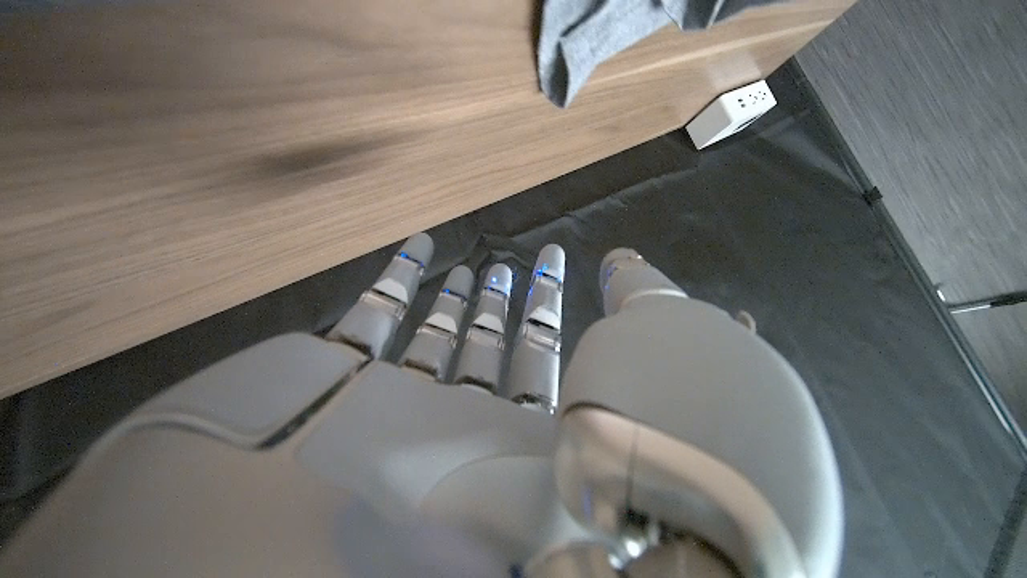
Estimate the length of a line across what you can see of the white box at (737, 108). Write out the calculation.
True span ~ 14.4 cm
Edge pixels: (691, 136), (769, 89)
Span in pixels = sqrt((769 - 691)**2 + (136 - 89)**2) = 91 px
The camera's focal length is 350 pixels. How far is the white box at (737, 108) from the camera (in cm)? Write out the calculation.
Distance from the camera = focal length * true span / span in pixels = 350 * 14.4 / 91 = 55.4 cm
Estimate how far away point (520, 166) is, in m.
0.365
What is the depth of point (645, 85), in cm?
35.3
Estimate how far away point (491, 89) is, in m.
0.227
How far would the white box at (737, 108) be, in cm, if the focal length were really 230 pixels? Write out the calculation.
Distance from the camera = focal length * true span / span in pixels = 230 * 14.4 / 91 = 36.4 cm
